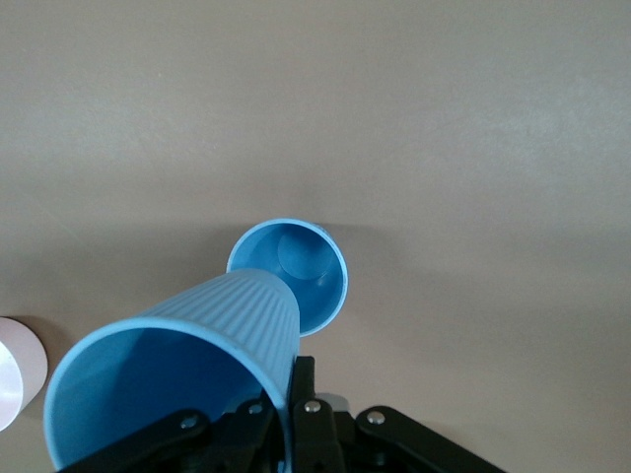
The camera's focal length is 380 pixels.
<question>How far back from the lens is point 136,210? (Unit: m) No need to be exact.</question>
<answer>It's about 0.38 meters away.</answer>
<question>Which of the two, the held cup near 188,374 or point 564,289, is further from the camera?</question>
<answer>Probably point 564,289.</answer>
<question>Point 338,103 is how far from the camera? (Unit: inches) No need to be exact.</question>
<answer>Depth: 13 inches.</answer>
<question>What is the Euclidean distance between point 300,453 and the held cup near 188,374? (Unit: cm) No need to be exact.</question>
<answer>Approximately 12 centimeters.</answer>
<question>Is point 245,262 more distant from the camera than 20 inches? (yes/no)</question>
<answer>No</answer>
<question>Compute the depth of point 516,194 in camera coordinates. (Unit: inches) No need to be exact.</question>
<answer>That's 13 inches.</answer>
